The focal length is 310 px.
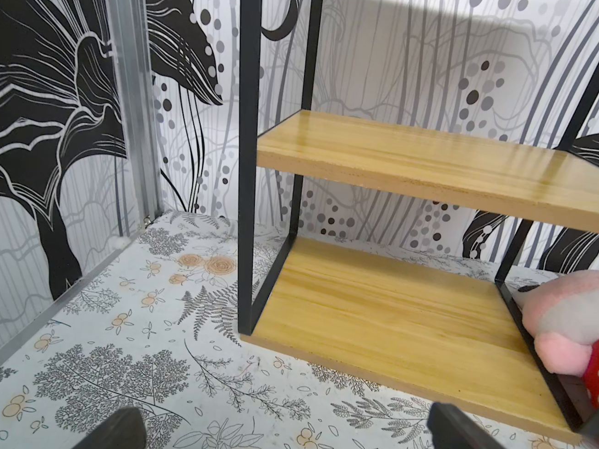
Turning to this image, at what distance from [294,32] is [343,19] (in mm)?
64

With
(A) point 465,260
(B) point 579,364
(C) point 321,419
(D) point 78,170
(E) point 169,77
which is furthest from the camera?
(A) point 465,260

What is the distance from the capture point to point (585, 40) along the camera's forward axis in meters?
0.40

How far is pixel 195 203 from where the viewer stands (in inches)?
21.14

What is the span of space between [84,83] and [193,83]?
0.468ft

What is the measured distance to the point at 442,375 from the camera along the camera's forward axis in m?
0.28

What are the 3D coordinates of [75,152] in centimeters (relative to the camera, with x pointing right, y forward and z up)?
(-27.8, 37.0, 8.3)

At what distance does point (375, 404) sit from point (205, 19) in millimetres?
479

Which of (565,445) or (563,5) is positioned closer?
(565,445)

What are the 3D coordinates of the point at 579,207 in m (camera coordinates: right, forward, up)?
(0.164, 0.193, 0.009)

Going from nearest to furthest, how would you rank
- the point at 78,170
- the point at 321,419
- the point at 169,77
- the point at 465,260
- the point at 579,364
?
the point at 321,419, the point at 579,364, the point at 78,170, the point at 169,77, the point at 465,260

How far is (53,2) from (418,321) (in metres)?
0.50

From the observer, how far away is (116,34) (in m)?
0.41

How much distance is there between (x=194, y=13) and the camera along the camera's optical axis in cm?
42.8

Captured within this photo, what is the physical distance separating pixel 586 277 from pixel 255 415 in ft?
1.13

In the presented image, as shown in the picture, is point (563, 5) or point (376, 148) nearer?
point (376, 148)

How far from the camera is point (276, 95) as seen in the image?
45.3cm

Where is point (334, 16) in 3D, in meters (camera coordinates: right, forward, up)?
(0.044, 0.417, 0.249)

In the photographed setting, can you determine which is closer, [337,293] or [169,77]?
[337,293]

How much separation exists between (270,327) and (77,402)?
16.6 centimetres

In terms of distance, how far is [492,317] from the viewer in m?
0.37

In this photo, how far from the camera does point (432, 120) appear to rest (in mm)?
454

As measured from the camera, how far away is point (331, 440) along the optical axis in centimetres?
22.9
